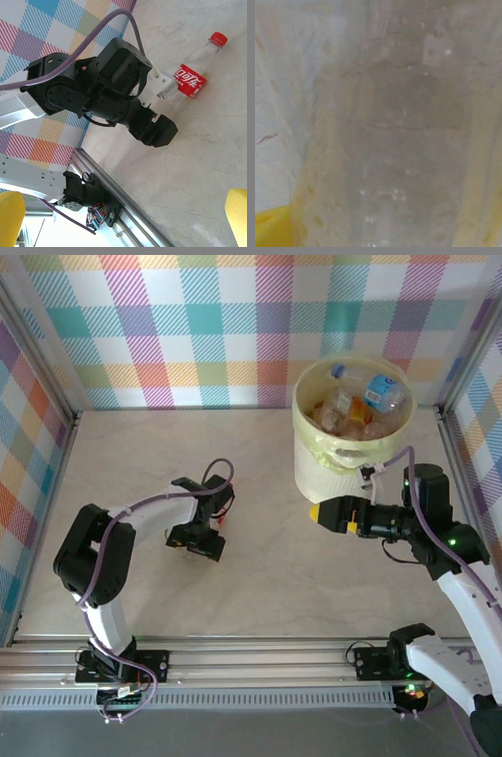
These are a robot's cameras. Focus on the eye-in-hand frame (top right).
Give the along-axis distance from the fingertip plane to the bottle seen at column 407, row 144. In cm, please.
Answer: 1.6 centimetres or so.
